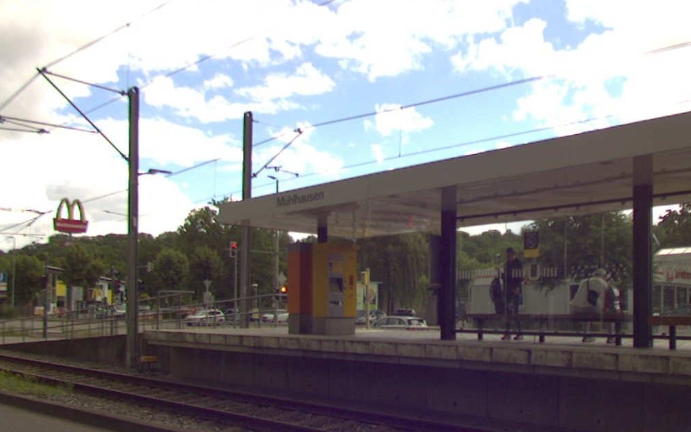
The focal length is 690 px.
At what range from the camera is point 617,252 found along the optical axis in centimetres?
2986

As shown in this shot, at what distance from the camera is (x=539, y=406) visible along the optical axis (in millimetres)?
8979

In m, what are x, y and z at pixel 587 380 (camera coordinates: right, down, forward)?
(3.14, 2.06, 8.51)

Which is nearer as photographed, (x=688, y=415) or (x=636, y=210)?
(x=688, y=415)

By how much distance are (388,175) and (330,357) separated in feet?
10.2

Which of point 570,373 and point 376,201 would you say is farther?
point 376,201

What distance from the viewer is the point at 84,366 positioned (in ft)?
66.6

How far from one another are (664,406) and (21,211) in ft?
140

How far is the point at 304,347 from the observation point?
11809 millimetres

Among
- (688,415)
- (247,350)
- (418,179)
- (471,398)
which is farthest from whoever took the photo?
(247,350)

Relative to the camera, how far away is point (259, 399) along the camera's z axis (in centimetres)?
1153

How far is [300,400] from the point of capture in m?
12.4

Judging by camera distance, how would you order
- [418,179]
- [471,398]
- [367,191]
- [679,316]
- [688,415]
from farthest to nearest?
[367,191] > [418,179] > [471,398] > [679,316] > [688,415]

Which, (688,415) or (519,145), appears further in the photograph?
(519,145)

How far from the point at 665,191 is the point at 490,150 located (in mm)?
3051

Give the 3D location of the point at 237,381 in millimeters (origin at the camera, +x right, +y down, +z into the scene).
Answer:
(-2285, 3414, 14535)

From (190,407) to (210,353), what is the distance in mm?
3774

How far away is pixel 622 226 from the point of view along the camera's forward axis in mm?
30663

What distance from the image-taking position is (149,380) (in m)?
16.4

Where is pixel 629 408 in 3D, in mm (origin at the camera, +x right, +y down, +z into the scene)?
(3516, 2300, 8038)

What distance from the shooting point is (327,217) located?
13.6 metres

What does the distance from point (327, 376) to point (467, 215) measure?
401 centimetres

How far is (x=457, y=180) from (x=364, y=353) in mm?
2999
